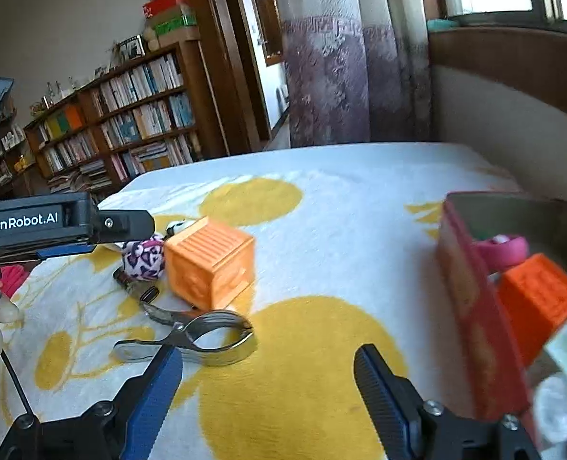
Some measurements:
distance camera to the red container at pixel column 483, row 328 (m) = 0.14
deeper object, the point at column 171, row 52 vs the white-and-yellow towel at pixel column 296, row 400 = point at column 171, row 52
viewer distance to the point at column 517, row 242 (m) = 0.16
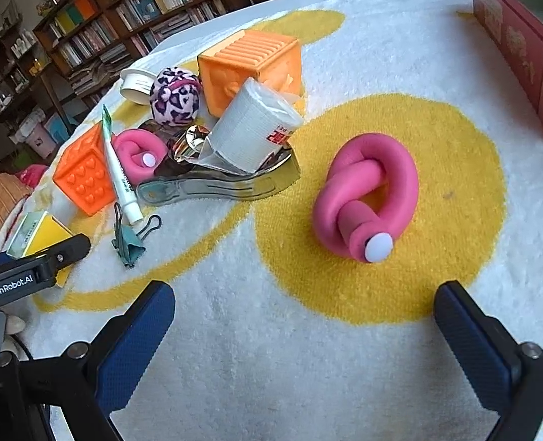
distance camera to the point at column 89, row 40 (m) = 1.65
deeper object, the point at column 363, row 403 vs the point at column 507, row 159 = point at column 507, row 159
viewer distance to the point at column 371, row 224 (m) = 0.10
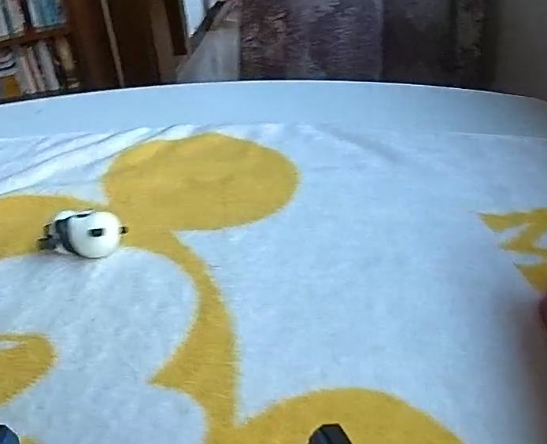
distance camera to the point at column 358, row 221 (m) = 0.31
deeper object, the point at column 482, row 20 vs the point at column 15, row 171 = point at column 482, row 20
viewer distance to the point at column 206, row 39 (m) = 3.22
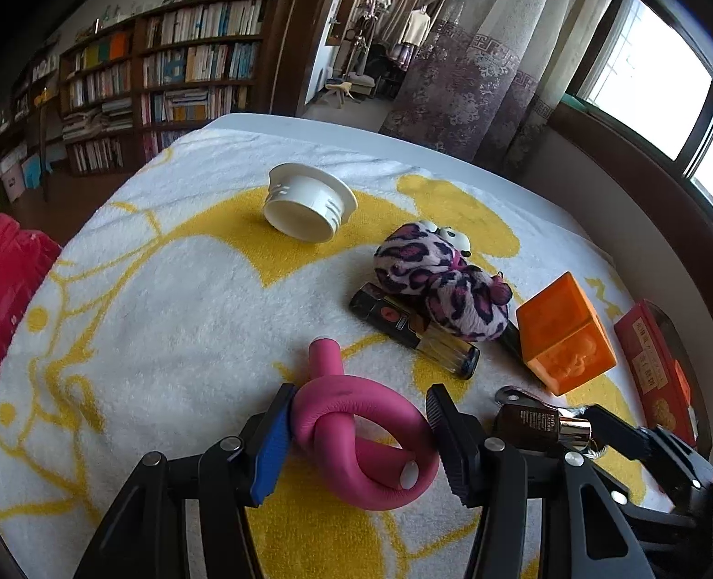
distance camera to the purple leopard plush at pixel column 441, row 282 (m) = 0.15
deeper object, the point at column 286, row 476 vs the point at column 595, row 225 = point at column 595, row 225
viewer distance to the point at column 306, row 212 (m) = 0.16
